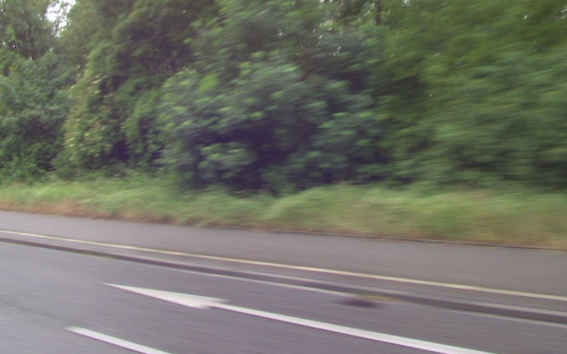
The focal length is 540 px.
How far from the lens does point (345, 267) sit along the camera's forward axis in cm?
798

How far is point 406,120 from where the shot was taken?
13.3 meters

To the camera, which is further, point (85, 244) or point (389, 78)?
point (389, 78)

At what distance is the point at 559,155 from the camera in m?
9.60

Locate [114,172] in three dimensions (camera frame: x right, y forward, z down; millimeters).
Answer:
(-6450, 19896, -158)

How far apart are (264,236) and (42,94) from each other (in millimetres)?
17955

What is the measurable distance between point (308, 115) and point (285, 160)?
133 cm

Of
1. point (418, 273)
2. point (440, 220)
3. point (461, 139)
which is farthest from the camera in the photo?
point (461, 139)

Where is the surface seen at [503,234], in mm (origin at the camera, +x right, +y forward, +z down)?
(3386, 9301, 886)

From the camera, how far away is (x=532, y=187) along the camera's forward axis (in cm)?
1003

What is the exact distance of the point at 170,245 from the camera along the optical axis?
10.3 metres

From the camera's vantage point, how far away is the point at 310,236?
1063cm

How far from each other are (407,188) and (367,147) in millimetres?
1287

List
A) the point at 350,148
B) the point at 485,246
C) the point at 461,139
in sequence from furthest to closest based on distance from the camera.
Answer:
the point at 350,148 → the point at 461,139 → the point at 485,246

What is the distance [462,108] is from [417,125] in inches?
67.8

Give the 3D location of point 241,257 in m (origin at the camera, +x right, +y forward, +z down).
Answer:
(-0.71, 8.92, 1.29)

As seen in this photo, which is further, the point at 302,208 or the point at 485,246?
the point at 302,208

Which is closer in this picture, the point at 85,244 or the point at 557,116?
the point at 557,116

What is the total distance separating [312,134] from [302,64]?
1.78 m

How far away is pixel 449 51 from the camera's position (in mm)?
13196

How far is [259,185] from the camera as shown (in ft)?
46.4

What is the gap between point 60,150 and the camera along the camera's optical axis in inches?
879

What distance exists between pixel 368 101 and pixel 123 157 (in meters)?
12.3
